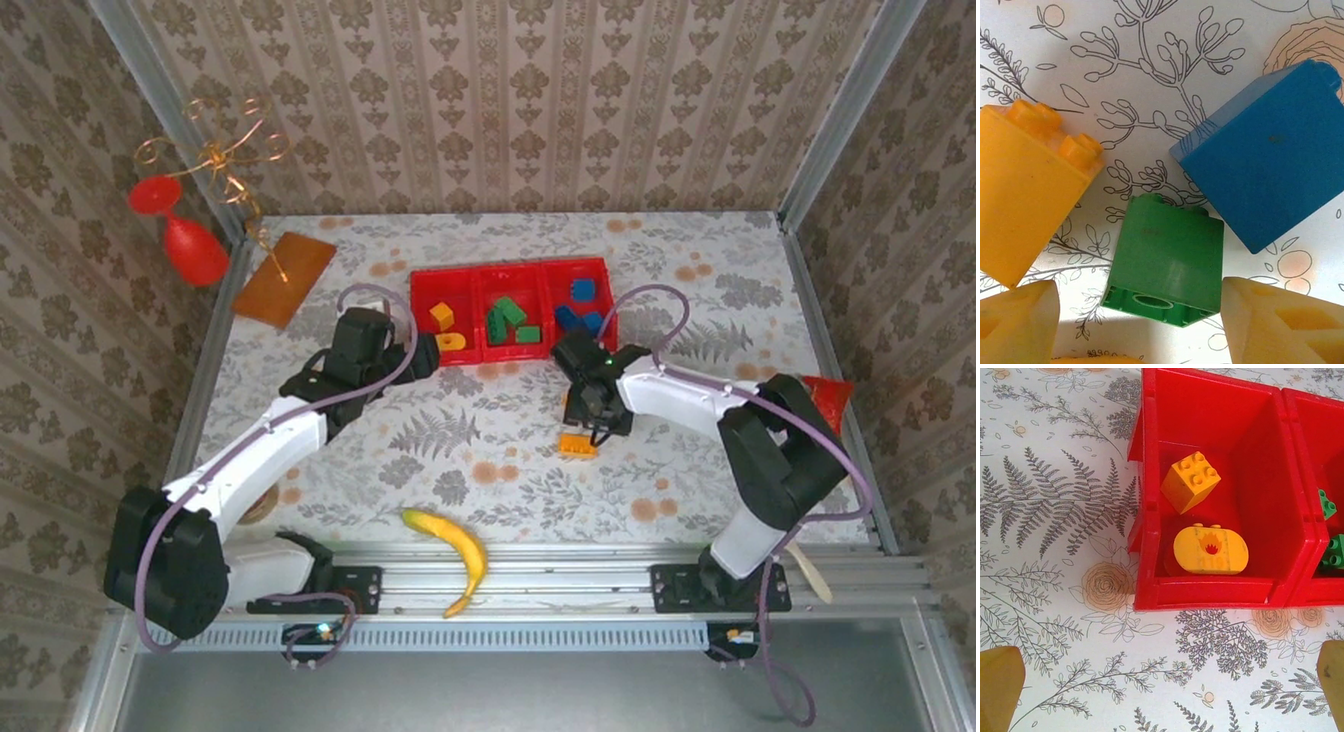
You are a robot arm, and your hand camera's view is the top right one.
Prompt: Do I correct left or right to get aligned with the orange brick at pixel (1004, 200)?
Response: The answer is left.

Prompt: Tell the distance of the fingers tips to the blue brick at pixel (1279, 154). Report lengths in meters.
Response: I'd put it at 0.058 m.

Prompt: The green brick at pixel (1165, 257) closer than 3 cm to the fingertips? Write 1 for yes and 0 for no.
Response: 1

